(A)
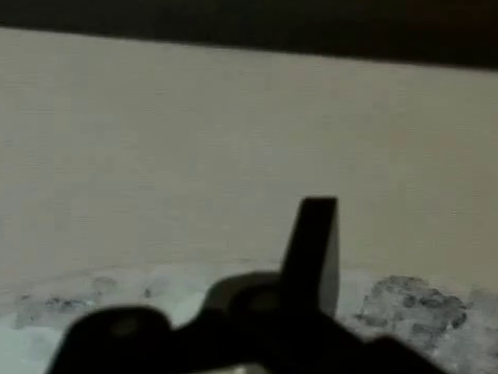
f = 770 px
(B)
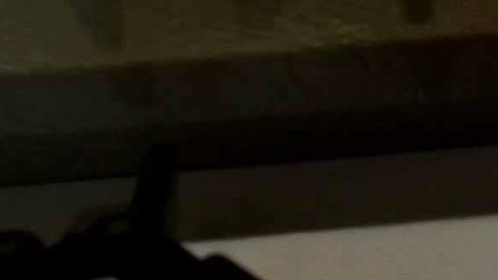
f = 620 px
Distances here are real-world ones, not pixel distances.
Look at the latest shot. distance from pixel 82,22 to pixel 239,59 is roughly 0.046 meters
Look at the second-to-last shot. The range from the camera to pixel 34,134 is 0.298 meters.
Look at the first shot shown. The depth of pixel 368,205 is 0.298 meters.
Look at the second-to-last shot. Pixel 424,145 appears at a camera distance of 0.293 meters.
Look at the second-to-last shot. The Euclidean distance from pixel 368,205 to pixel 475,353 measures 0.076 meters.
